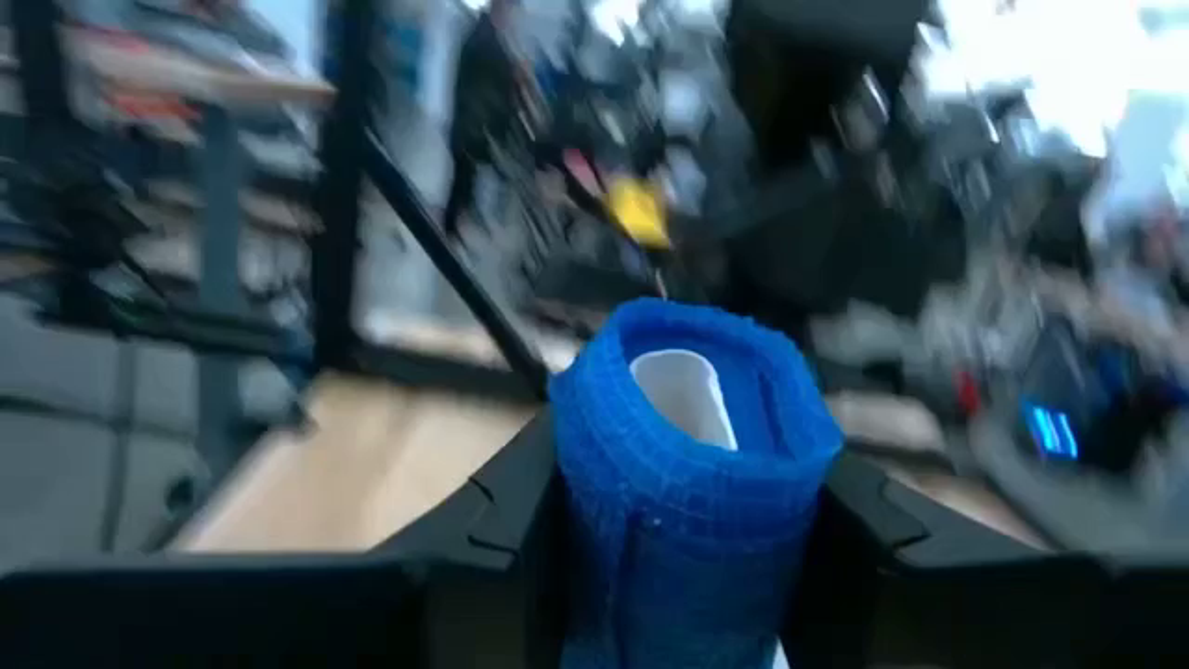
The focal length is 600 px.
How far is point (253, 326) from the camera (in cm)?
61.7
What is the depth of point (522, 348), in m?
0.622
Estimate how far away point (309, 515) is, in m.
0.415
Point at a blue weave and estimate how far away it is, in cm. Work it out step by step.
Position in the image: (692, 513)
Edge pixels: (567, 484), (820, 484)
Size in pixels = 820 − 567 = 253 px
Physical size ≈ 3.1 cm
Depth = focal length × physical size ÷ size in pixels = 600 × 3.1 ÷ 253 = 7.4 cm
